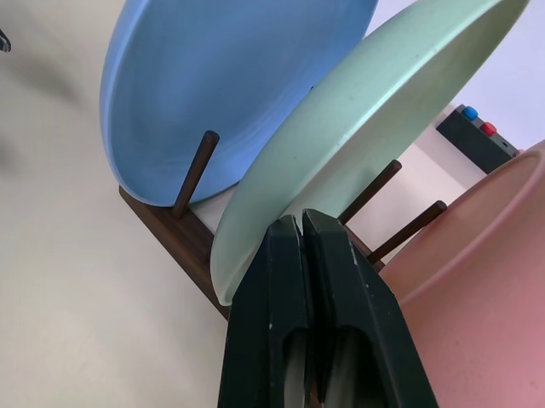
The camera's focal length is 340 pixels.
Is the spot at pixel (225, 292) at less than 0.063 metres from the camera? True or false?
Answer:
false
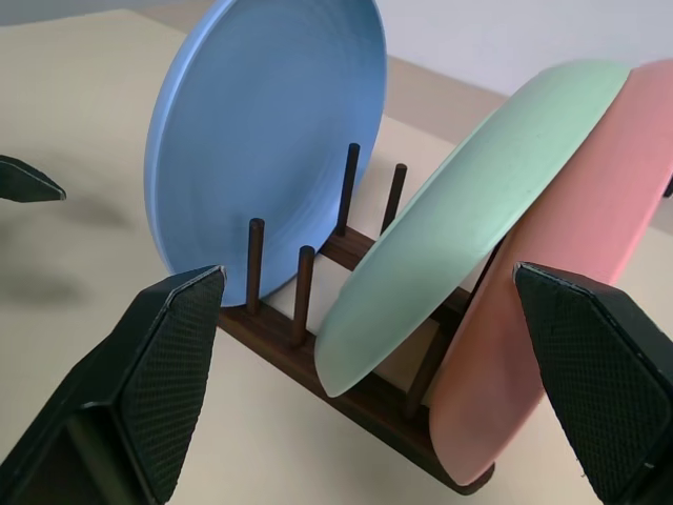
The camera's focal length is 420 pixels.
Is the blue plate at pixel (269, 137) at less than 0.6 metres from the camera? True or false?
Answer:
true
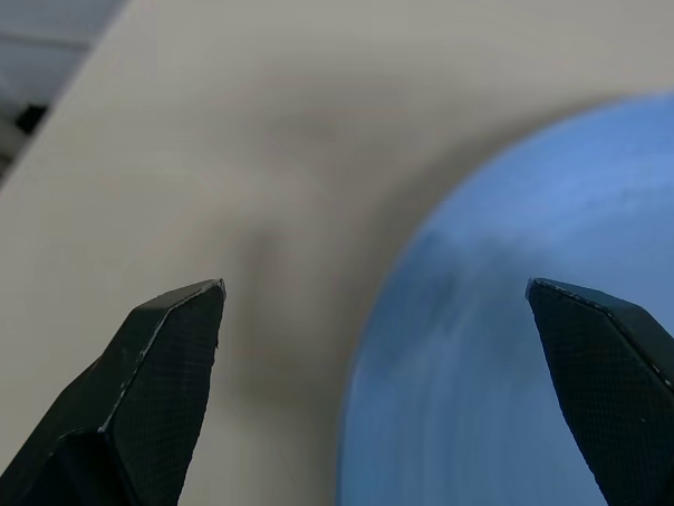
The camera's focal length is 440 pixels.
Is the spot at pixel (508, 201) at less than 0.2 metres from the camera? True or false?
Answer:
true
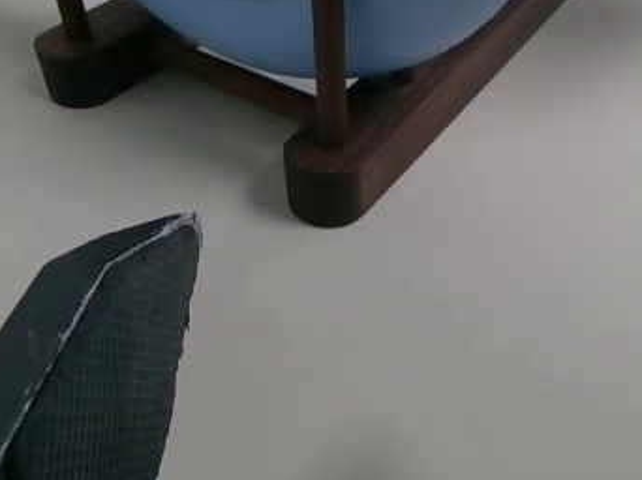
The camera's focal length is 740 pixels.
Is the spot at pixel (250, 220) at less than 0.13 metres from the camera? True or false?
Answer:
false
